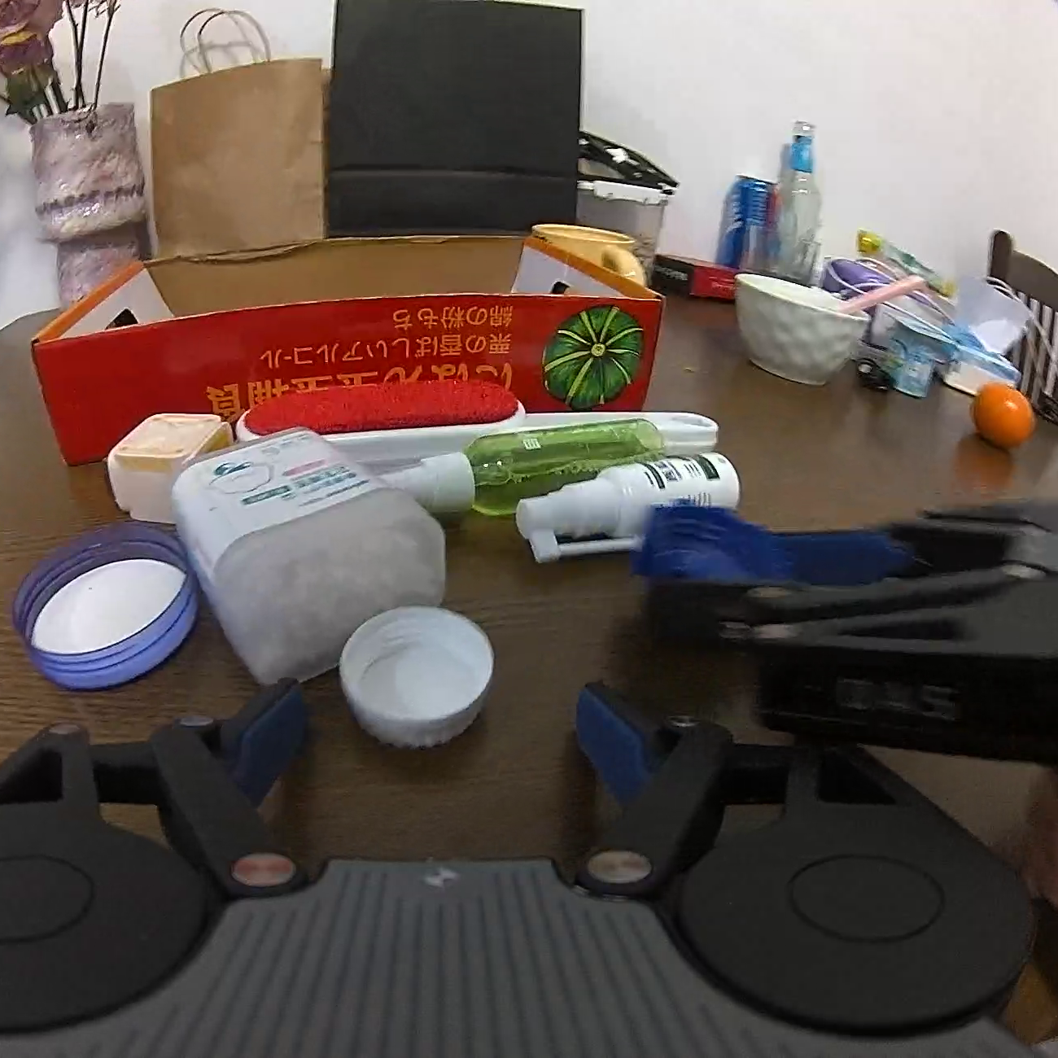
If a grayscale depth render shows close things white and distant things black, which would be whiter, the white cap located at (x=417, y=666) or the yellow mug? the white cap
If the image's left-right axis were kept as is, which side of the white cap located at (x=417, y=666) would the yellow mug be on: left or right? right
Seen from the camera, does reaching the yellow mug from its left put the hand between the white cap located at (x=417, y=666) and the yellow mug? yes
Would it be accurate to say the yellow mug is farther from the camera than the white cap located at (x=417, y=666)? yes
